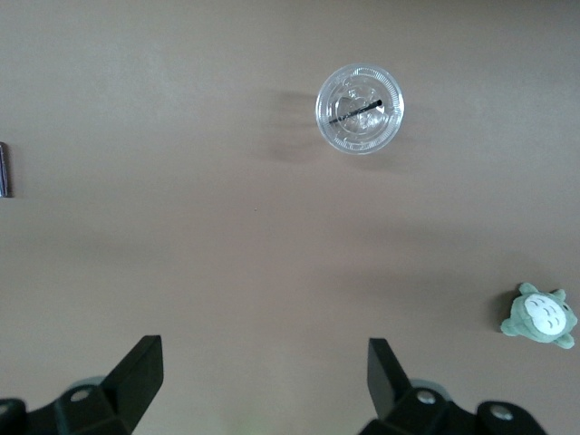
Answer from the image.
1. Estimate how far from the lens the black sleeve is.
No black sleeve in view.
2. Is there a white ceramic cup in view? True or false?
False.
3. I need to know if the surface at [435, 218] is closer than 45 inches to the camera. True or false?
True.
